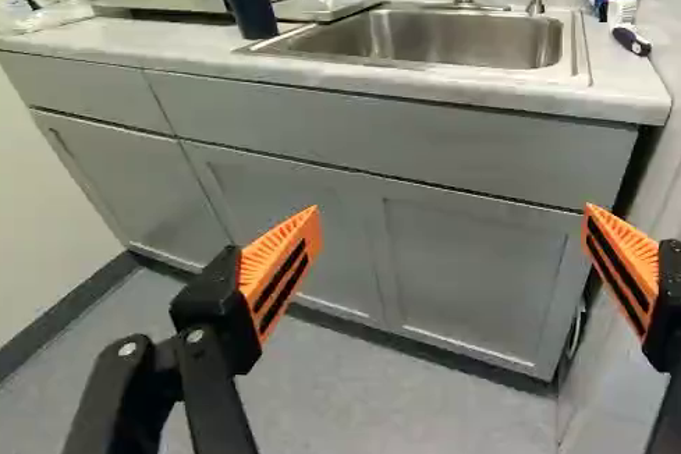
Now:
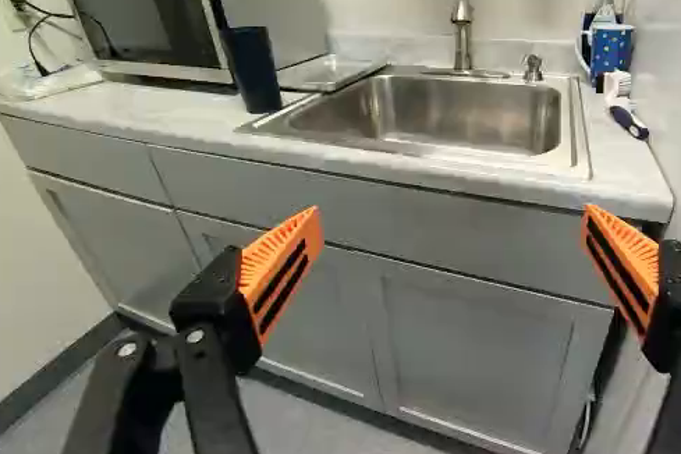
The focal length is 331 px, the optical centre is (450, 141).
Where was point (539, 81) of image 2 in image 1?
[541, 13]
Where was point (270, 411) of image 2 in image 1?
[279, 338]
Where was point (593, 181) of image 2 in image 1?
[593, 87]
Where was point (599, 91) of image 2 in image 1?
[603, 19]
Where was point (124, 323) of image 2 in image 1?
[138, 260]
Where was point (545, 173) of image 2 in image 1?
[545, 81]
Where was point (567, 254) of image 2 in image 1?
[564, 163]
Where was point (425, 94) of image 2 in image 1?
[424, 27]
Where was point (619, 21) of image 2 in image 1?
out of view
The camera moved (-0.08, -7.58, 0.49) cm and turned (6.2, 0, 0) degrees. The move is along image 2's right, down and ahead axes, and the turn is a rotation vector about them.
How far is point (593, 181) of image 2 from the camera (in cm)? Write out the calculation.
Match in image 1: (593, 87)
Lens distortion: small
With the camera's turn undone = (593, 87) rotated by (-6.2, 0, 0) degrees = (591, 123)
Disparity in y = 123 - 181 = -58 px
Pixels from centre = 123 - 141 = -18 px
Depth = (focal length * move down - pixels from centre * move ahead) / disparity = (331 * (-7.58) - (-18) * 0.49) / (-58) = (-2508.98 - (-8.82)) / (-58) = -2500.16 / (-58) = 43.1 cm
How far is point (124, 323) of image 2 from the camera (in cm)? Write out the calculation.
Match in image 1: (138, 260)
Lens distortion: too large to triangulate
Depth by eye ≈ 109.8 cm
